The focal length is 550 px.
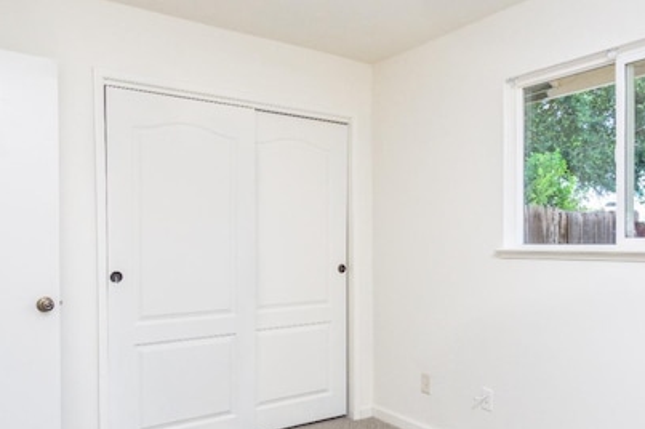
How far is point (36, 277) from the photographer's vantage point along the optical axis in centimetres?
258

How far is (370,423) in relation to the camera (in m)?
3.54

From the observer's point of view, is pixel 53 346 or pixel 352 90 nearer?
pixel 53 346

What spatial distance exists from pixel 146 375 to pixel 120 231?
0.77m

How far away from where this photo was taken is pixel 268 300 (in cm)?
344

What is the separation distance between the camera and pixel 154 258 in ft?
9.98

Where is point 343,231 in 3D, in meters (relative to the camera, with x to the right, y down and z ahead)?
(0.15, 0.12, 3.75)

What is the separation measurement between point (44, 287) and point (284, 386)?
1521 mm

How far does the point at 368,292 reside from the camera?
374 centimetres

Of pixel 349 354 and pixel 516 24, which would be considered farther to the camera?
pixel 349 354

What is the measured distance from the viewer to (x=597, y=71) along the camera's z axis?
2.48 m

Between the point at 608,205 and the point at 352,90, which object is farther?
the point at 352,90

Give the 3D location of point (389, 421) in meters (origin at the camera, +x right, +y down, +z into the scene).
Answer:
(0.44, 1.36, 3.52)

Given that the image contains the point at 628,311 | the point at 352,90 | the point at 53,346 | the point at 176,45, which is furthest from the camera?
the point at 352,90

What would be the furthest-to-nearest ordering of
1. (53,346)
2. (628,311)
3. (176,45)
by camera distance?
1. (176,45)
2. (53,346)
3. (628,311)

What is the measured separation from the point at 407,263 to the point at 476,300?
2.03 feet

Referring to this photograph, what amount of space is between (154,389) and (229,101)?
1.65m

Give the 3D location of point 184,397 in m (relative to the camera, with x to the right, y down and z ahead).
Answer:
(-0.75, 1.01, 3.08)

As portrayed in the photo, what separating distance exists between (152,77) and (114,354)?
1.45 metres

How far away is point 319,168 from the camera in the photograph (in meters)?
3.65

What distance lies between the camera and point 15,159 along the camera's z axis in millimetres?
2559

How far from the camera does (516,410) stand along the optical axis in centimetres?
267

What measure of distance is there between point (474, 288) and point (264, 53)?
1.86 metres
